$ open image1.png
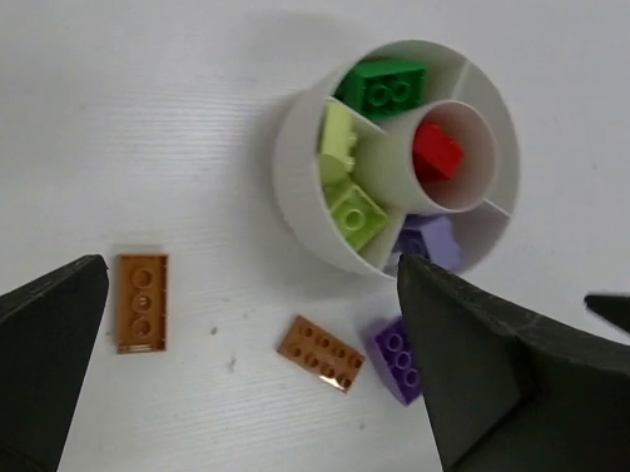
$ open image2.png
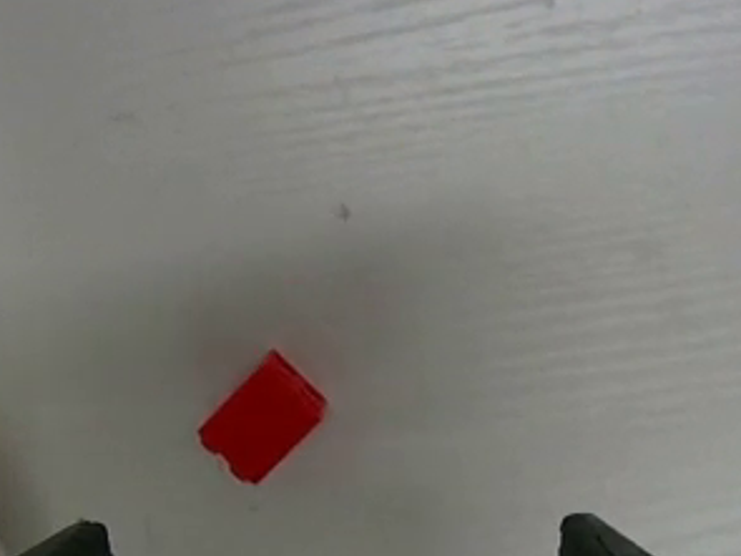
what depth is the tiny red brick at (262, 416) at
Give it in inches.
7.7 inches
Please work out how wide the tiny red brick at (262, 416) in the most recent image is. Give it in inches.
0.9 inches
